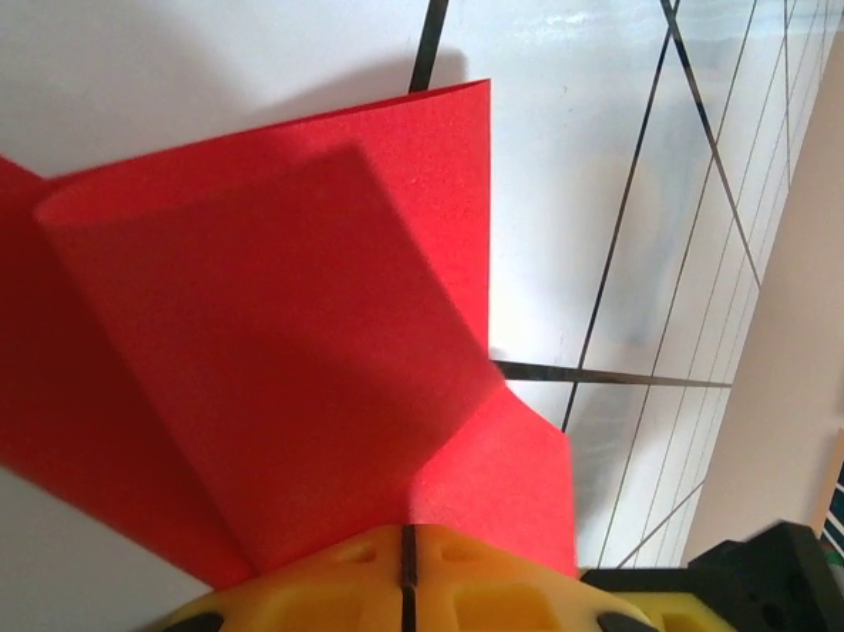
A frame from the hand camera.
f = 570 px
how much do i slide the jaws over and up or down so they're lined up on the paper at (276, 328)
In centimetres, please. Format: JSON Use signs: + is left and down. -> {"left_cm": 1.5, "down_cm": -4.5}
